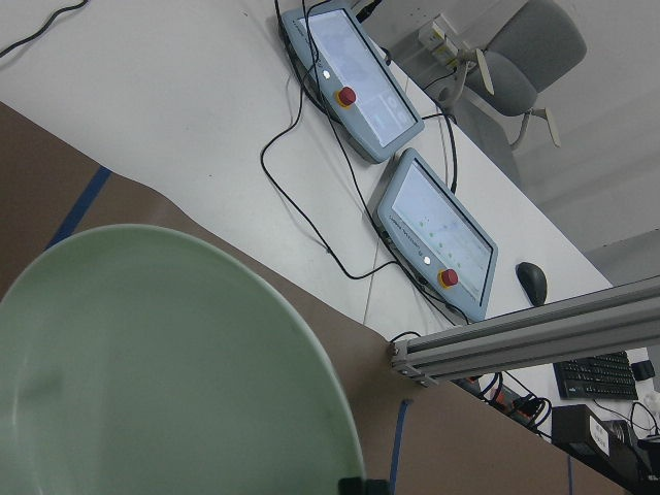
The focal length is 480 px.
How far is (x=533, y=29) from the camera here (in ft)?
5.96

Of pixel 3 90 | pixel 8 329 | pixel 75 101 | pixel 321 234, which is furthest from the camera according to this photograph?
pixel 321 234

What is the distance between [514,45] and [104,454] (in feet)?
6.74

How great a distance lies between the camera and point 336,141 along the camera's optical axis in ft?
2.66

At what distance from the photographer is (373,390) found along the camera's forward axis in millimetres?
533

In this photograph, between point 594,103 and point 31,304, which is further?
point 594,103

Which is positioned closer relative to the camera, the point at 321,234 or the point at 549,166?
the point at 321,234

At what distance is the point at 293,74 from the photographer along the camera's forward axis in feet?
2.60

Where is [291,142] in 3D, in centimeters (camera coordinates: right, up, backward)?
(-6.0, 16.5, -73.4)

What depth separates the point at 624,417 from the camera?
4.015ft

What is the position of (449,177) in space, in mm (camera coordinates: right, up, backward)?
(252, 154, -1022)

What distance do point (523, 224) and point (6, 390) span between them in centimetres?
117.5

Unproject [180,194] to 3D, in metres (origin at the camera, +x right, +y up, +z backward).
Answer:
(-0.180, 0.067, -0.577)

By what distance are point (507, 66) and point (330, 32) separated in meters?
1.33

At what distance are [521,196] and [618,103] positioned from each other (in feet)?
4.72

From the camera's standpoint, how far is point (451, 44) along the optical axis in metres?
2.22

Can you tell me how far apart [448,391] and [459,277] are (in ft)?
0.96

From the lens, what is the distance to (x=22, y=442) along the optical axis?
0.22m

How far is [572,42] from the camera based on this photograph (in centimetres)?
186.9

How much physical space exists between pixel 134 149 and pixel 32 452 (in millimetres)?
408

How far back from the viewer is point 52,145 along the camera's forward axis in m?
0.39

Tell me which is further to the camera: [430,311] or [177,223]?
[430,311]

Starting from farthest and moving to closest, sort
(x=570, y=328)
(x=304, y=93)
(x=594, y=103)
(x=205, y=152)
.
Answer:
1. (x=594, y=103)
2. (x=304, y=93)
3. (x=205, y=152)
4. (x=570, y=328)
